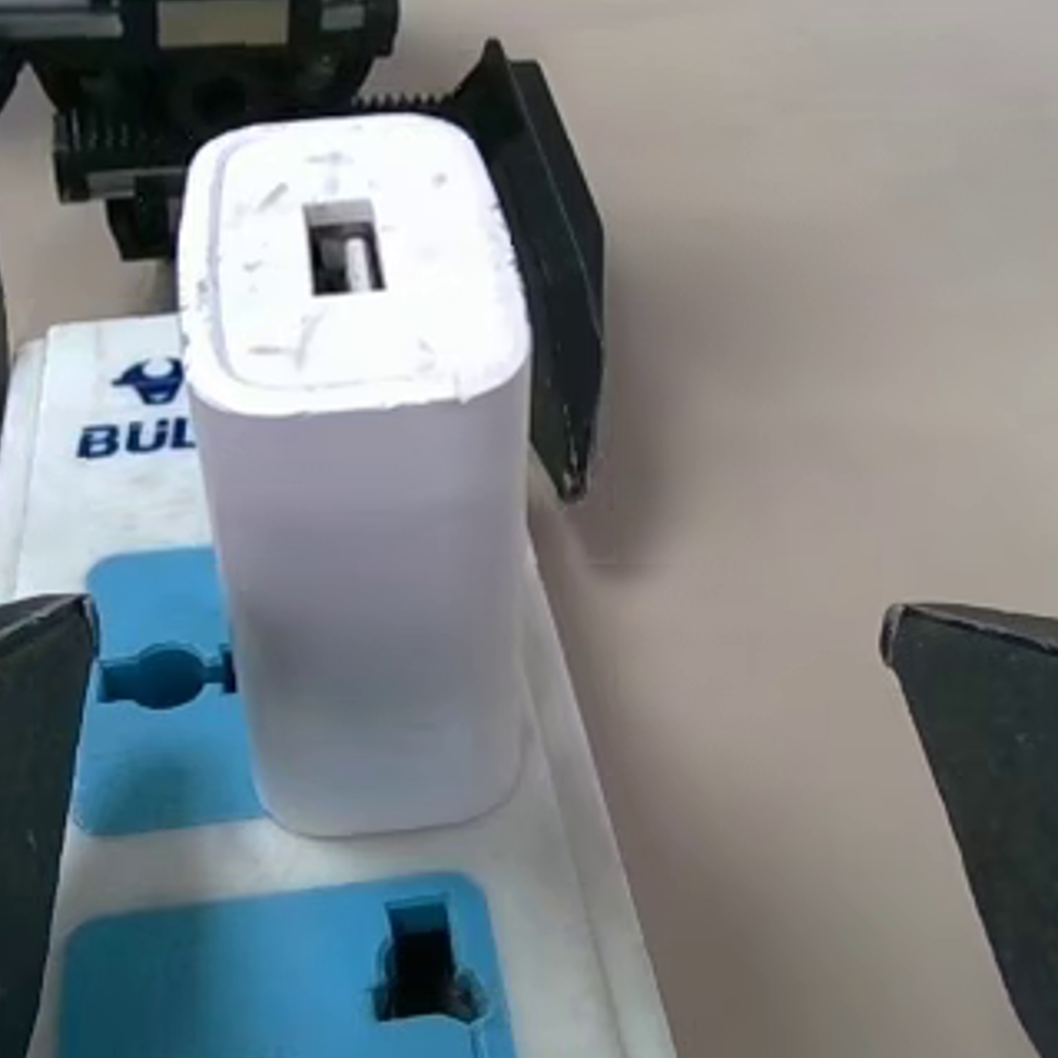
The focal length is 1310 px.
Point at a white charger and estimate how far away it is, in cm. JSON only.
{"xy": [356, 326], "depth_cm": 9.6}
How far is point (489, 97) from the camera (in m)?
0.206
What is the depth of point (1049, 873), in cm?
8.1
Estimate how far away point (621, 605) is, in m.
0.167
